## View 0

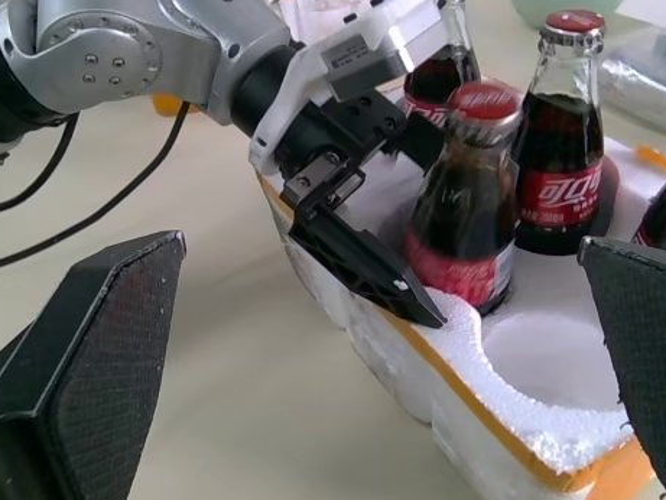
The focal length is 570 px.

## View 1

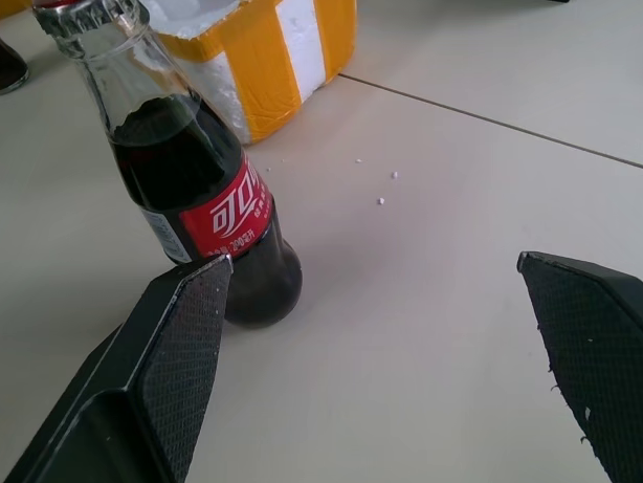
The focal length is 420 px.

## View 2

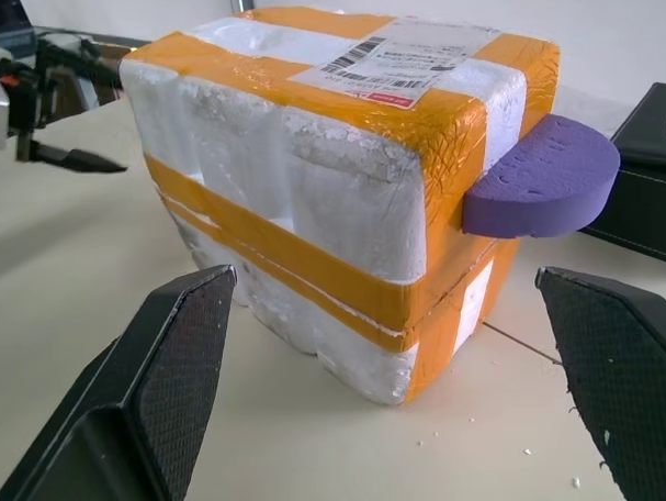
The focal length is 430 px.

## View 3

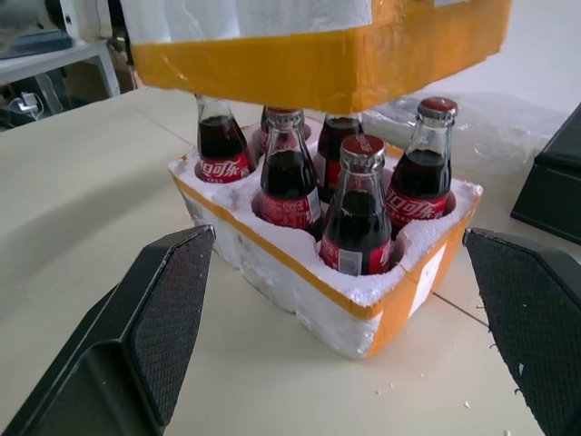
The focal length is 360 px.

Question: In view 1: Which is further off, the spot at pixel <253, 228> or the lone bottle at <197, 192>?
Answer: the spot at pixel <253, 228>

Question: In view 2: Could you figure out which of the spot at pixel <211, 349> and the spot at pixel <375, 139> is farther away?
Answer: the spot at pixel <375, 139>

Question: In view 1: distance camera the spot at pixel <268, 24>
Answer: approximately 27.1 cm

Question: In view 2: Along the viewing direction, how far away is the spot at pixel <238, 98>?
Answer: approximately 19.6 cm

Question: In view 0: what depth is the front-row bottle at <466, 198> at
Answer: approximately 25.8 cm

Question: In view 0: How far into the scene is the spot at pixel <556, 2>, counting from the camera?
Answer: approximately 60.5 cm

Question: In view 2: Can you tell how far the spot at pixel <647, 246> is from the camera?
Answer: approximately 39.3 cm

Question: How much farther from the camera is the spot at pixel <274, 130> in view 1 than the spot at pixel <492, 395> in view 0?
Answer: 10.2 cm

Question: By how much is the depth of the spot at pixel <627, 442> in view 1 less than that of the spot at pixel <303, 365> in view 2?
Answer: 26.2 cm

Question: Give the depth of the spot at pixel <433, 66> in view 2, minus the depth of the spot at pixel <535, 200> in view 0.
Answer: -11.0 cm

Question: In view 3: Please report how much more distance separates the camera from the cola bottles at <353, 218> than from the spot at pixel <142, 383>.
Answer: approximately 17.7 cm

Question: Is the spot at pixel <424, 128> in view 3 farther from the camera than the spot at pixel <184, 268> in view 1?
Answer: yep

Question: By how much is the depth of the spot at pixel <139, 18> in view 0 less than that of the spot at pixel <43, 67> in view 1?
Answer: 21.8 cm

